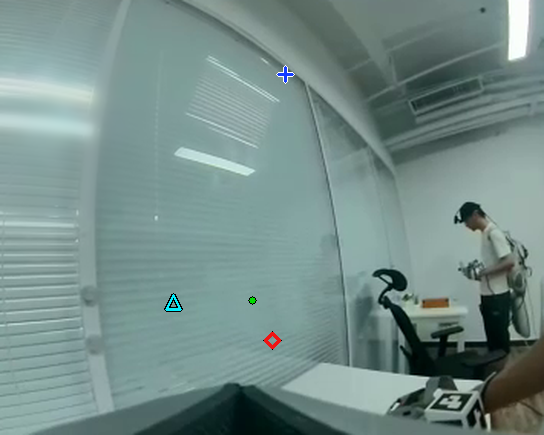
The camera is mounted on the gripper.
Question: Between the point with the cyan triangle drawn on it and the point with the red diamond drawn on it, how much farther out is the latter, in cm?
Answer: 20 centimetres.

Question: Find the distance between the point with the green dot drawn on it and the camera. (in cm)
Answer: 67 centimetres.

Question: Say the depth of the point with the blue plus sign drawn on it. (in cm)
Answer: 131 centimetres.

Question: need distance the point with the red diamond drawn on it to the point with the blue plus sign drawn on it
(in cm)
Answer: 139 centimetres.

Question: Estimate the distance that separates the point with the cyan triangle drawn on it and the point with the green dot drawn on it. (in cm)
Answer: 26 centimetres.

